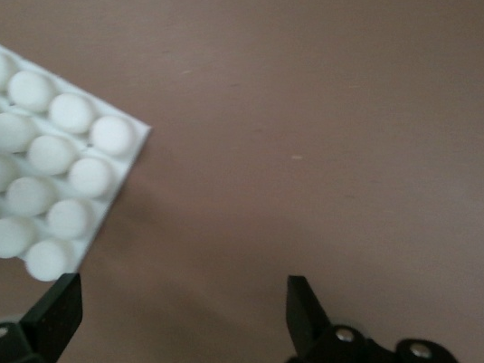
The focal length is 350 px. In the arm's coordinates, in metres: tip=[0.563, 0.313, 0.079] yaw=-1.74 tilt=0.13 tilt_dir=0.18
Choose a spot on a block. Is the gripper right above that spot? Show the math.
Block: pixel (33, 157)
Spot straight below the gripper: (199, 239)
Error right in the image: about -0.111 m
Error up in the image: about 0.060 m
Image right, in the arm's axes = (cos(yaw), sin(yaw)) = (cos(-1.74), sin(-1.74)) = (-0.168, -0.986)
Image up, in the arm's axes = (-sin(yaw), cos(yaw)) = (0.986, -0.168)
Move = error right * image right + error up * image up = -0.111 * (-0.168, -0.986) + 0.060 * (0.986, -0.168) = (0.078, 0.099) m
Goal = tip + move = (0.563, 0.313) + (0.078, 0.099) = (0.641, 0.412) m
Length of the move = sqrt(0.078^2 + 0.099^2) = 0.126 m
Lined up (within 0.02 m)? 0.126 >= 0.02, so no
